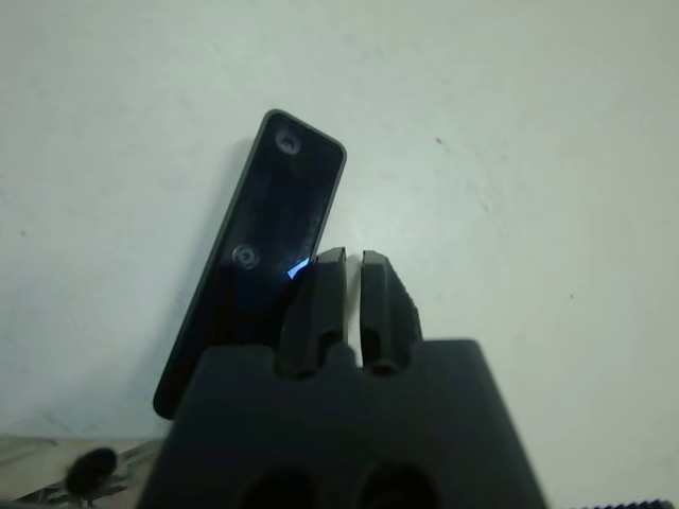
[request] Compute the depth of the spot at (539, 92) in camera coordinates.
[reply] 156 mm
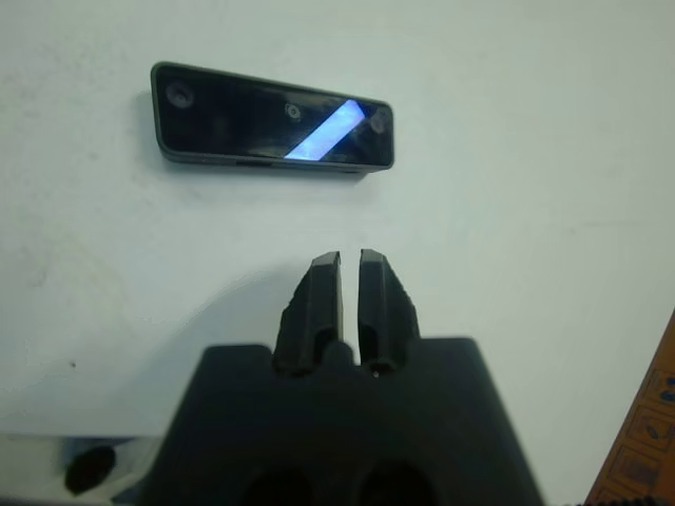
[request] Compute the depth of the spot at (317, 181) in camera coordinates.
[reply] 138 mm
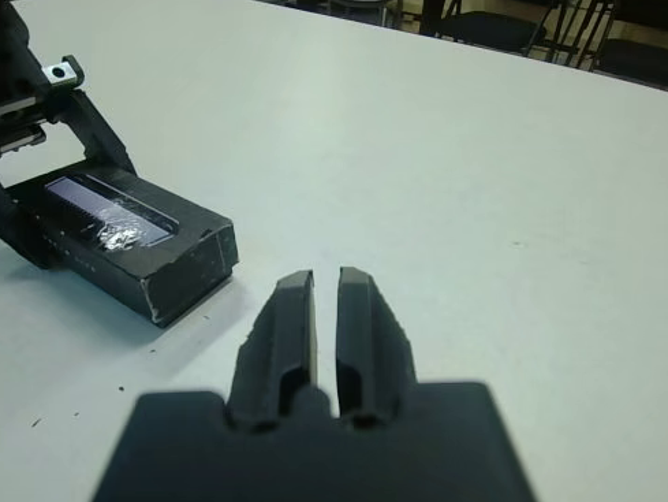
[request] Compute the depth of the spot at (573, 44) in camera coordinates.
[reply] 2039 mm
